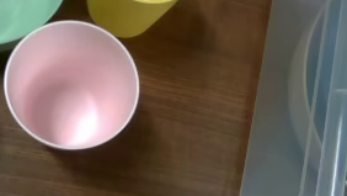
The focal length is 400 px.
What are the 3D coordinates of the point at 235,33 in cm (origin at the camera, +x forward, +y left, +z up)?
(37.0, -5.3, 5.5)

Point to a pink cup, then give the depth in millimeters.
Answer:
(69, 85), 301 millimeters

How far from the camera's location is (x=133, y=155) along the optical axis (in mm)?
312

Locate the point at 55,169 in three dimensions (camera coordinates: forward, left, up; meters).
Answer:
(0.289, 0.088, -0.053)

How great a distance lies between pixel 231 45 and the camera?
366 millimetres

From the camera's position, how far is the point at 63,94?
30.1 centimetres

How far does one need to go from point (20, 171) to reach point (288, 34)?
0.224 m

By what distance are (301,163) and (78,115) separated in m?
0.162

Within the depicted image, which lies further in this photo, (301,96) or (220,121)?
(220,121)

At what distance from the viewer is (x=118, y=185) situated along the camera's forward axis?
0.990 ft

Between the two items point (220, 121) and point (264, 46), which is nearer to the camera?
point (220, 121)

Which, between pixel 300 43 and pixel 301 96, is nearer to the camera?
pixel 301 96

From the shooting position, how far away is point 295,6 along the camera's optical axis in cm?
32.0

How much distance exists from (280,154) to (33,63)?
17.3 centimetres

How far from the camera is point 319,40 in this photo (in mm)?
262

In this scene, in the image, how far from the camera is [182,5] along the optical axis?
0.360m

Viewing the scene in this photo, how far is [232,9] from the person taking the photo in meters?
0.375

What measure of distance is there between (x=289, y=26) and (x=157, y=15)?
102mm
